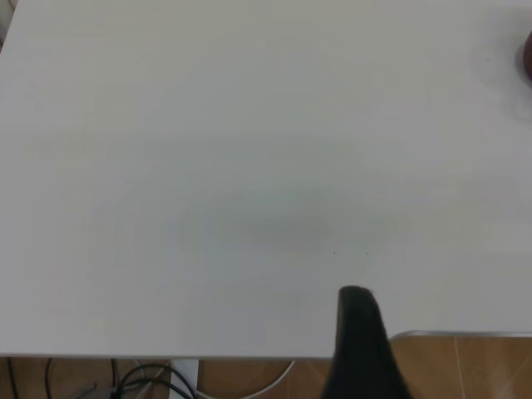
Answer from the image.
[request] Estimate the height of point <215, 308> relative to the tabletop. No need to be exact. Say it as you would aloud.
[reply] Zero centimetres.
